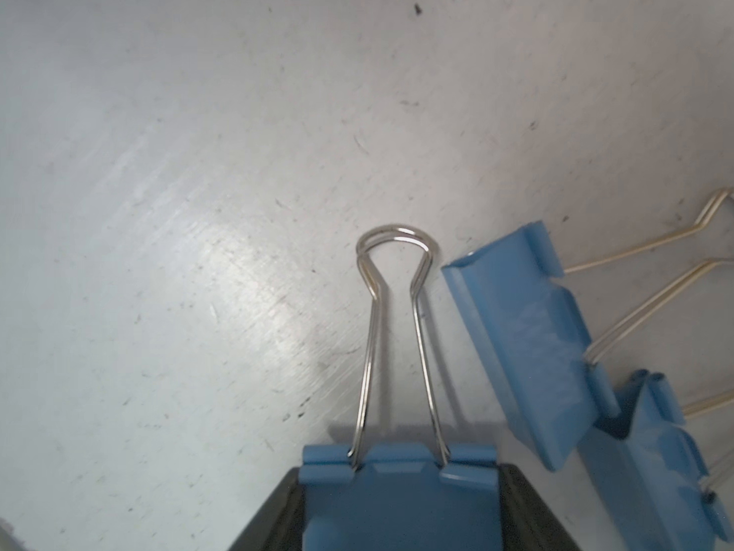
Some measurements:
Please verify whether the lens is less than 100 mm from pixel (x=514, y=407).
yes
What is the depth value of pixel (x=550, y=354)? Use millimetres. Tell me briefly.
Roughly 82 mm.
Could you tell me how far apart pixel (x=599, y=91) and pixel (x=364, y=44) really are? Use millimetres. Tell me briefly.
Around 60 mm, point to point.
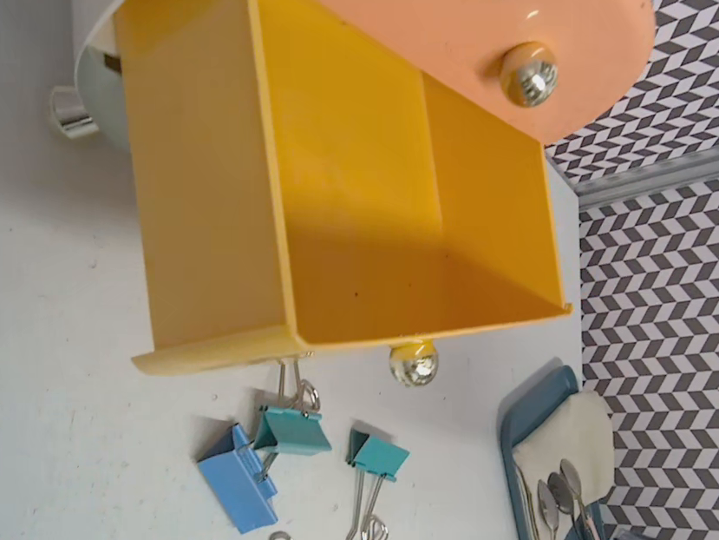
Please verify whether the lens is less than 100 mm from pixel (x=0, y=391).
no
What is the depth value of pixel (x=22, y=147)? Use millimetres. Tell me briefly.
Roughly 289 mm.
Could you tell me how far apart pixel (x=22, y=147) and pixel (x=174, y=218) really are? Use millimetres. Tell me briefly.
Around 137 mm, point to point.
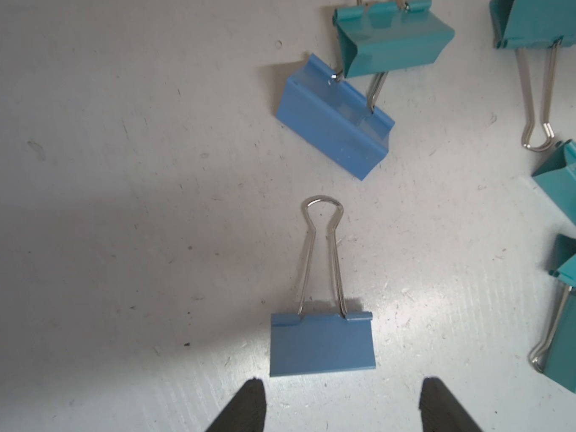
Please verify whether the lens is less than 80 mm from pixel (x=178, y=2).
no
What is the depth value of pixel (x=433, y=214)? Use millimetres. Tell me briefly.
Roughly 148 mm.
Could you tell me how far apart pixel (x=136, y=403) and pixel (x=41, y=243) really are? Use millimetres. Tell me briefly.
Around 79 mm, point to point.
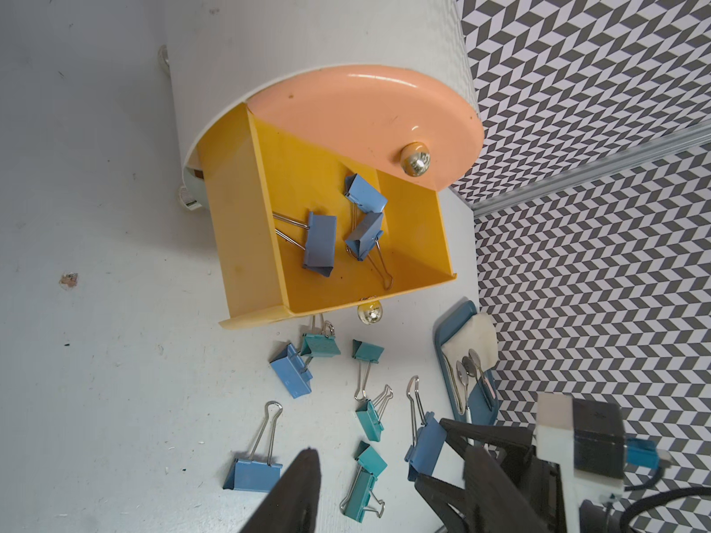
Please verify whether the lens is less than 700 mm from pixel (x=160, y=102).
yes
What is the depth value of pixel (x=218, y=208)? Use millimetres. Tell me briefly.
Roughly 210 mm.
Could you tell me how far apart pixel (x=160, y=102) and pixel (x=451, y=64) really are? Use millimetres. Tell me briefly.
Around 276 mm, point to point.
